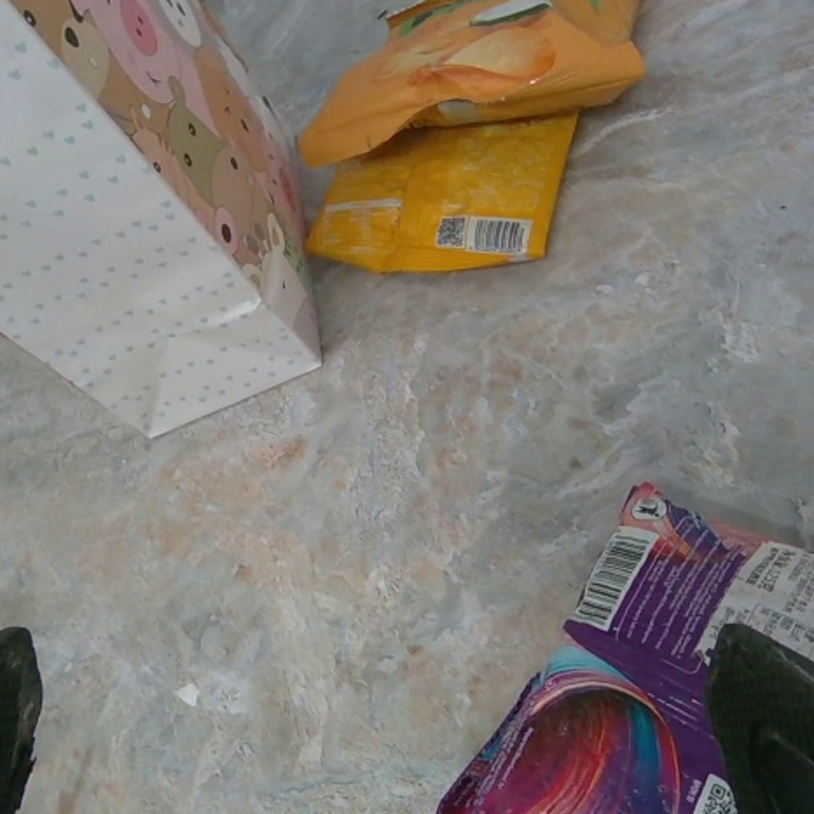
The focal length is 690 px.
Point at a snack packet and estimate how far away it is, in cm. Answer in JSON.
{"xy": [444, 200], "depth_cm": 33.9}
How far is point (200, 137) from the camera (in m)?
0.286
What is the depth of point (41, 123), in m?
0.222
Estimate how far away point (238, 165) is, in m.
0.316
